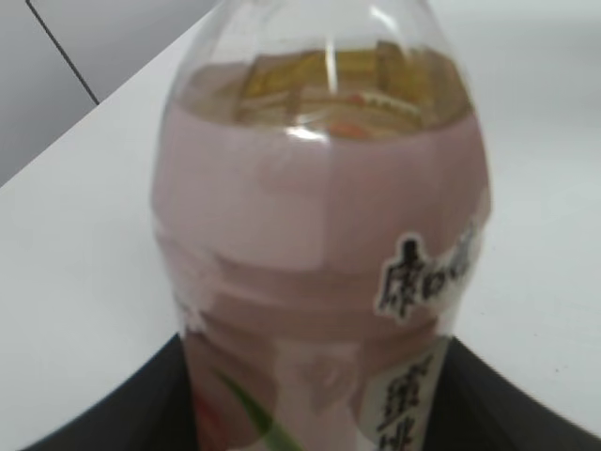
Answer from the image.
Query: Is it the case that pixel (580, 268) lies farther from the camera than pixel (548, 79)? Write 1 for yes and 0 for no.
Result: 0
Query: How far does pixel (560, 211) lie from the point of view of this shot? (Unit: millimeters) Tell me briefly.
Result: About 254 mm.
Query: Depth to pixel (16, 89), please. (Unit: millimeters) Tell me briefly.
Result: 495 mm from the camera.
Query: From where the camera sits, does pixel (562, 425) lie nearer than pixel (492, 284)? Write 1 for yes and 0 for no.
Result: 1
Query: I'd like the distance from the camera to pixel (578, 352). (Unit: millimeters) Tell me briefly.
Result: Pixel (578, 352) sits about 205 mm away.
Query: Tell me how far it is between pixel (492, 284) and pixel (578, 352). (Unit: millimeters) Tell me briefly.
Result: roughly 47 mm
